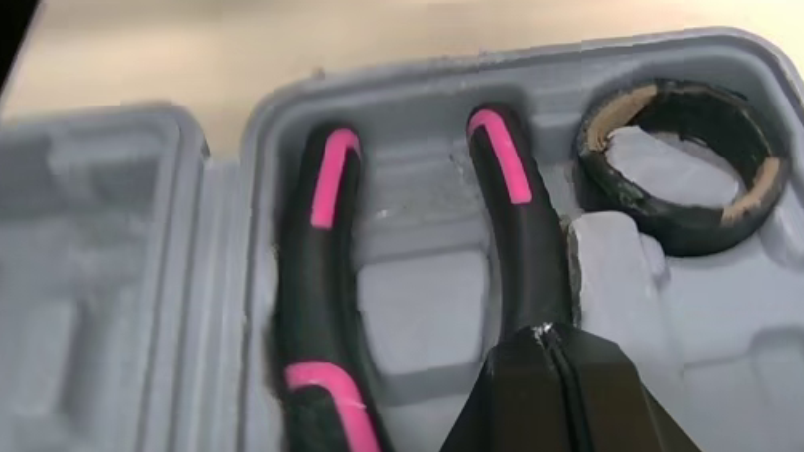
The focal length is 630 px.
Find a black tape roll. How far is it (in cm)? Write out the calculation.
Location: (708, 116)
Opposite edges: (588, 111), (769, 211)
Size in the image = sqrt((769 - 588)^2 + (211 - 111)^2) = 207 px
Actual size ≈ 4.3 cm
Distance from the camera = focal length * actual size / size in the image = 630 * 4.3 / 207 = 13.1 cm
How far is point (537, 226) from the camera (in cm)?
12.0
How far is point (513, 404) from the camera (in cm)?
7.2
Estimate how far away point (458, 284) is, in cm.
12.7
